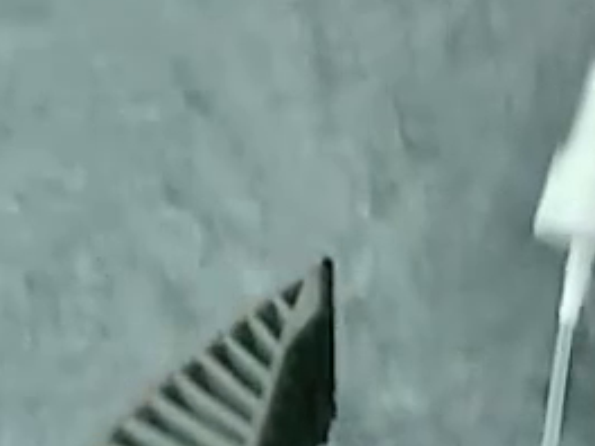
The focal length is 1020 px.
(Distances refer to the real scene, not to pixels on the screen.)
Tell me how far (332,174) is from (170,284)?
0.144 feet

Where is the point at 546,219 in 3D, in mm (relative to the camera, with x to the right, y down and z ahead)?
(49, 0, 199)

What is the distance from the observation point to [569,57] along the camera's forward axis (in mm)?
215

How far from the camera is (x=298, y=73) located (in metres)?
0.229

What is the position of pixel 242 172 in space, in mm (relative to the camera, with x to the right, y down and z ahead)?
(-12, -11, 230)

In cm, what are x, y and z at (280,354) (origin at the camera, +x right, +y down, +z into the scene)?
(-0.2, 1.4, 10.9)

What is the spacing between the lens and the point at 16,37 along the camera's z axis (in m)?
0.251

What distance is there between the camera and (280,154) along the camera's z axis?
0.748 feet

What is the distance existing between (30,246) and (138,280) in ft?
0.092

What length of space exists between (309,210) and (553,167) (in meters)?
0.055

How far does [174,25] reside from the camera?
23.8 cm

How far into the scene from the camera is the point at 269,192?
0.747 feet

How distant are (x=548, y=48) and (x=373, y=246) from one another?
0.058 metres

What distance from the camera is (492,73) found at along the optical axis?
21.8 cm

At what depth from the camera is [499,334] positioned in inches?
8.42

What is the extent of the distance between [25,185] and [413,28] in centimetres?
9.7

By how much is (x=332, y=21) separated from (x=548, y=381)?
3.64 inches

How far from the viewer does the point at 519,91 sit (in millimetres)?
216
